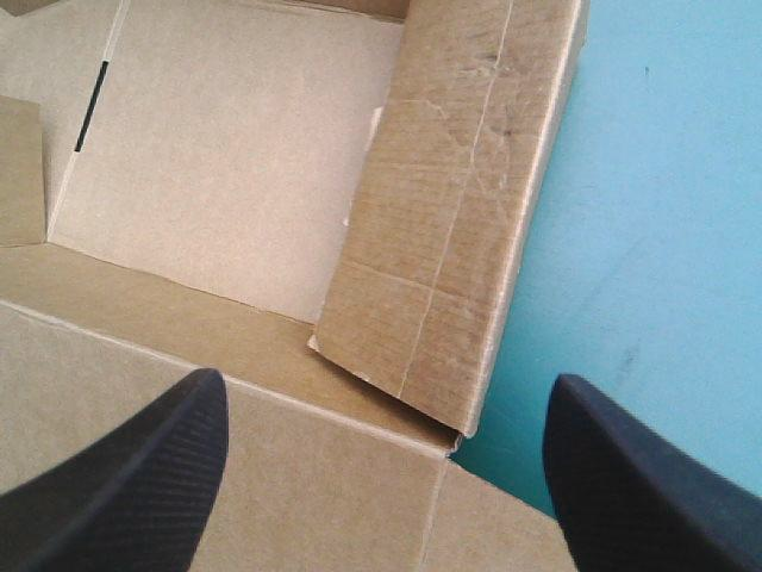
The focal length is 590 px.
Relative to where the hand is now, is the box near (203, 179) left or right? Left.
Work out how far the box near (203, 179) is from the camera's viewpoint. ~34.6 cm.
